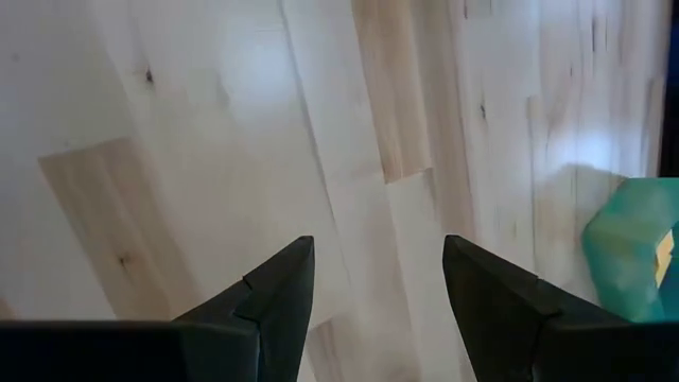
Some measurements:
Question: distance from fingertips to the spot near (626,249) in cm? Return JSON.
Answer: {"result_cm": 35.9}

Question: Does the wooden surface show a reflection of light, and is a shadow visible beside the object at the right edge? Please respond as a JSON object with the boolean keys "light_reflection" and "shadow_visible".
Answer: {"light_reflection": true, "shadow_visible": true}

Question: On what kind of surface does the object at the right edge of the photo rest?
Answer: The object at the right edge rests on a surface of wooden planks.

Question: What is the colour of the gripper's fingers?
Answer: The gripper's fingers are black.

